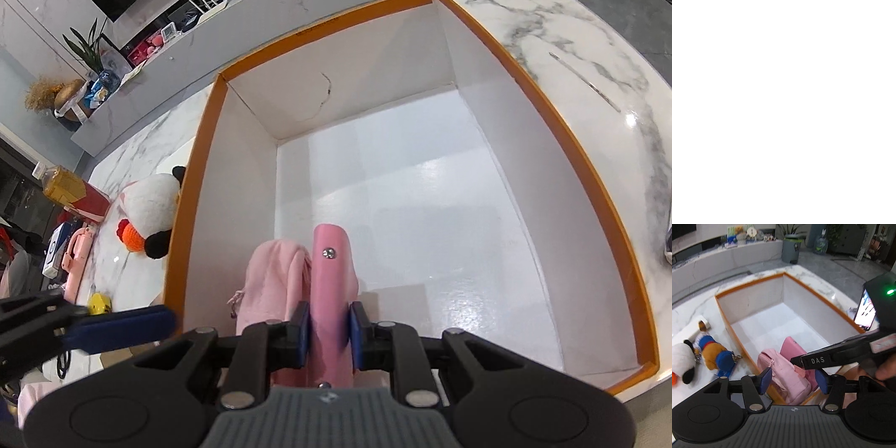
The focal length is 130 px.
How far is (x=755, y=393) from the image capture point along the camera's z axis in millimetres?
74

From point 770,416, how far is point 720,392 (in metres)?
0.04

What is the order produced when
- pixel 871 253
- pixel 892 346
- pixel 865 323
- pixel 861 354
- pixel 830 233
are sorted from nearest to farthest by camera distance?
pixel 892 346, pixel 861 354, pixel 865 323, pixel 830 233, pixel 871 253

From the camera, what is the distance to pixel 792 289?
0.35 meters

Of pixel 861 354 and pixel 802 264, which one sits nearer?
pixel 861 354

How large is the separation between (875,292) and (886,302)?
0.042ft

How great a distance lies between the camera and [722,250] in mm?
1157

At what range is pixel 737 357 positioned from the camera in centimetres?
29.0

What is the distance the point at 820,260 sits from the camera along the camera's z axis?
190.2 cm

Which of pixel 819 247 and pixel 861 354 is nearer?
pixel 861 354

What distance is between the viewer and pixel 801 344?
0.33 m

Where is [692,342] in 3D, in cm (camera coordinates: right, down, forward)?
(-25.4, 1.6, 28.6)

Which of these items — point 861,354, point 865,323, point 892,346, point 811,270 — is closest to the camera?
point 892,346

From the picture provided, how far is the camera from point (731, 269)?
1.42 m

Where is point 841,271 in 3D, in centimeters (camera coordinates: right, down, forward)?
(90.2, -105.1, 172.0)

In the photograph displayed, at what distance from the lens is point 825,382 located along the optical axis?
10.1 cm

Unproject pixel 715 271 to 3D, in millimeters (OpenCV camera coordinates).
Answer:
(-871, -804, 1293)

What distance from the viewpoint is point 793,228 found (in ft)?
4.62

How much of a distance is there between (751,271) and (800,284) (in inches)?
54.14

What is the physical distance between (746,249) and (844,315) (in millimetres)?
1627

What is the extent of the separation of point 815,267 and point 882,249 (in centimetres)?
330.3

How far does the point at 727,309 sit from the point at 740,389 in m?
0.28
